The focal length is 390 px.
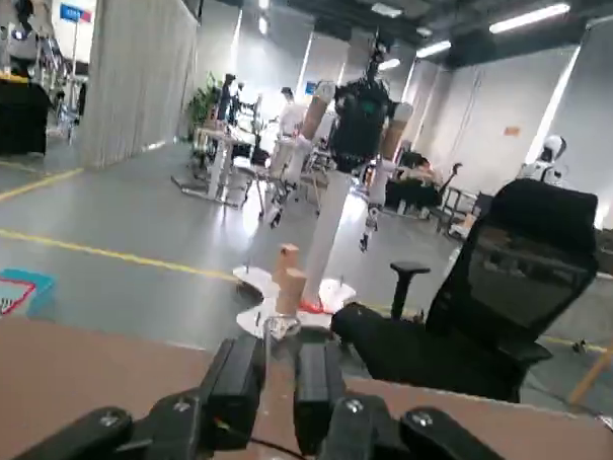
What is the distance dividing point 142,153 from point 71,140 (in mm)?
934

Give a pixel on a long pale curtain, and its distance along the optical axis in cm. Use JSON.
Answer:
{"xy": [136, 75], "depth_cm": 510.5}

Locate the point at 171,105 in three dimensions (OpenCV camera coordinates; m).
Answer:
(-2.386, -2.195, 6.947)

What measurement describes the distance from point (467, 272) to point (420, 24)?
628.6cm

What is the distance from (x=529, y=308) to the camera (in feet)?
4.666

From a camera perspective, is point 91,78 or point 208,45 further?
point 208,45

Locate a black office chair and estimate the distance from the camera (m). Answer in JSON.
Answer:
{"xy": [495, 295], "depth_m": 1.528}

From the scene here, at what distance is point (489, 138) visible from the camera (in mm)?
6412

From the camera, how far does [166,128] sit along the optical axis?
700.8cm

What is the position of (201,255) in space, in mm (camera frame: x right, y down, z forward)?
(-781, 193, 2902)

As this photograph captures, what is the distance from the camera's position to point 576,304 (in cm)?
257.8

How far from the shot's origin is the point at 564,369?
2672mm

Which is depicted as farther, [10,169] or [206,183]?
[206,183]

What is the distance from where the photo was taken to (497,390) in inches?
51.60

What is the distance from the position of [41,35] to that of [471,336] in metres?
5.763

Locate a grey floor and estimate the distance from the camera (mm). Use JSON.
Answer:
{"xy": [111, 284], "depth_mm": 2198}

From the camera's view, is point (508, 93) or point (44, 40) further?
point (508, 93)

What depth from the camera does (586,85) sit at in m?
5.253

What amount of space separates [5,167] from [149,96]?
2629 millimetres

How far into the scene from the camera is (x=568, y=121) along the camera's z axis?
17.610ft
